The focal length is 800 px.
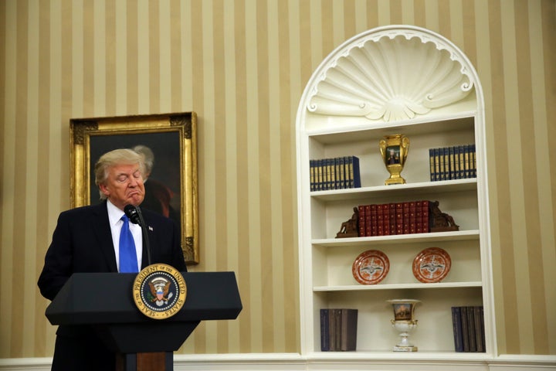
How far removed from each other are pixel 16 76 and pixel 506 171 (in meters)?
3.43

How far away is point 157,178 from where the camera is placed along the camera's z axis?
210 inches

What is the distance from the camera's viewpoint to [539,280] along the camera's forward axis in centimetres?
453

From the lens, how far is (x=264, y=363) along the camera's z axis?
502cm

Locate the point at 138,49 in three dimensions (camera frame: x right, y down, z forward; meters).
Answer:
(-0.96, -0.93, 5.51)

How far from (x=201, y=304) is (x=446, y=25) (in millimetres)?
2945

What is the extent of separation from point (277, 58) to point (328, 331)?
5.93 feet

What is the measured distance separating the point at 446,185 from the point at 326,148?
0.94 m

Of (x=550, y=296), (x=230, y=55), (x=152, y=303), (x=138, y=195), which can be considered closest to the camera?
(x=152, y=303)

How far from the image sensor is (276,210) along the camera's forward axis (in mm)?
5164

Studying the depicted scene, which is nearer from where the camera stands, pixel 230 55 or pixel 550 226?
pixel 550 226

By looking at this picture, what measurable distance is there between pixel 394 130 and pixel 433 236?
2.48ft

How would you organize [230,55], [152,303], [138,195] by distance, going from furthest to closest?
1. [230,55]
2. [138,195]
3. [152,303]

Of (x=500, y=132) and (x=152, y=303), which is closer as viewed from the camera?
(x=152, y=303)

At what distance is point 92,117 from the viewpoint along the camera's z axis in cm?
545

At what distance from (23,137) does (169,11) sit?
136 centimetres

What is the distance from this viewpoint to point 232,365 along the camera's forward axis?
508cm

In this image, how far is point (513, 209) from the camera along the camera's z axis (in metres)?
4.62

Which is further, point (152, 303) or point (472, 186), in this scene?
point (472, 186)

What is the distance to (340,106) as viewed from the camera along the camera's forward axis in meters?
5.27

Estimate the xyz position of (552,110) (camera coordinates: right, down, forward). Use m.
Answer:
(1.59, -0.44, 4.62)

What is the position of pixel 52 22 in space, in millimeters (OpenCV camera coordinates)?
(-1603, -1163, 5691)

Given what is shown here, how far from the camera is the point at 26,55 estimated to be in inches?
224
